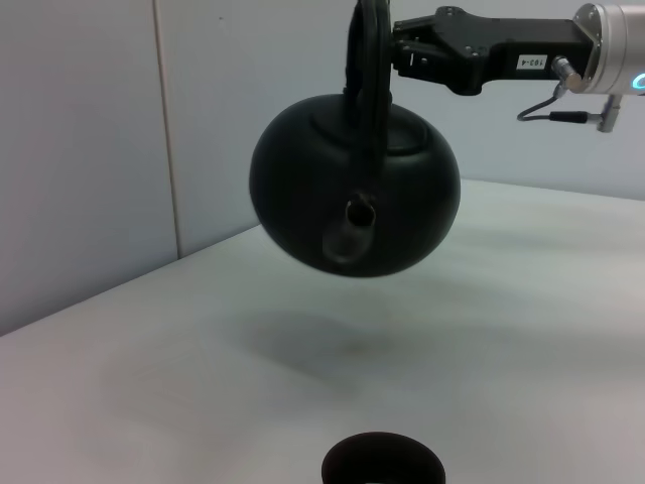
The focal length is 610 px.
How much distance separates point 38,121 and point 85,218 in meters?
0.082

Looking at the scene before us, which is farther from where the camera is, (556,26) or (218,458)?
(556,26)

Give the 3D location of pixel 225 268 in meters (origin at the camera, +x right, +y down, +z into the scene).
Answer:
(-0.081, 0.022, 0.547)

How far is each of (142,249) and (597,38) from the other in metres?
0.382

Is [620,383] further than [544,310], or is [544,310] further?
[544,310]

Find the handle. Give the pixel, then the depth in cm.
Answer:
(372, 61), 28.5 cm

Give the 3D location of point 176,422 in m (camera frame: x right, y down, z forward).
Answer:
(-0.076, 0.097, 0.337)

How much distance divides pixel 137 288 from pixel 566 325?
0.333 meters

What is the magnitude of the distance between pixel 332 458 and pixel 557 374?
7.01 inches

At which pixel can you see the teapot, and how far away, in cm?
[353, 192], 30.3 cm

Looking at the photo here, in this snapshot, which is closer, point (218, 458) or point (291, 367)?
point (218, 458)

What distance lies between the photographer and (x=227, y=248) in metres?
0.596

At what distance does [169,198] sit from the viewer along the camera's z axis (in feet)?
1.807

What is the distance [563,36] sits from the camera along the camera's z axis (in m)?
0.343

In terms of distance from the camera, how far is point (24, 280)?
1.487ft

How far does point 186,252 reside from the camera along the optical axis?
0.584 meters

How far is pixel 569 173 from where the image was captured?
0.758 metres

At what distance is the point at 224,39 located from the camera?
1.861ft

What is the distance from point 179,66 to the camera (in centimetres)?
53.0
